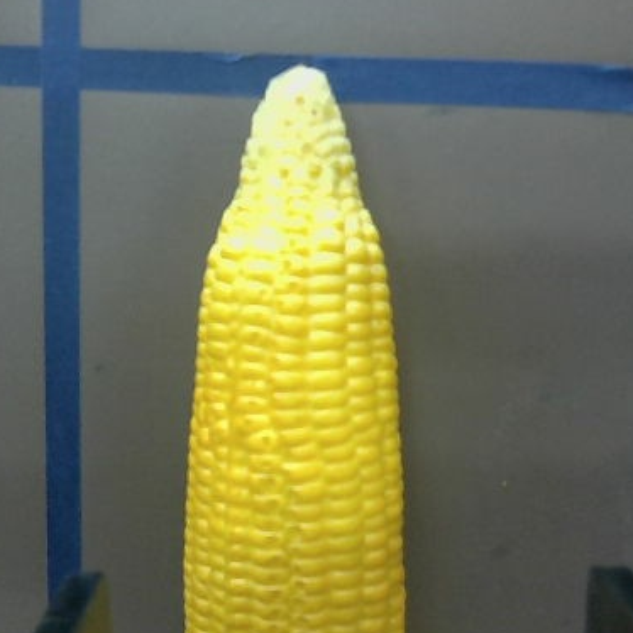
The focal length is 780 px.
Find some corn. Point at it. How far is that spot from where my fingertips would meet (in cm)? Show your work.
Where the fingertips would meet: pixel (341, 588), depth ≈ 16.0 cm
Corn: pixel (297, 474), depth ≈ 15.5 cm
Forward = object depth - fingertip depth = 15.5 - 16.0 = -0.5 cm
Right of the fingertips ≈ -0.9 cm
Down from the fingertips ≈ -2.5 cm
Total distance = √(forward² + right² + down²) = √((-0.5)² + (-0.9)² + (-2.5)²) = 2.7 cm
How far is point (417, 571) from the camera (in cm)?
19.9
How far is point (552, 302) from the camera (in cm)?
18.1
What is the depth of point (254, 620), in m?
0.16
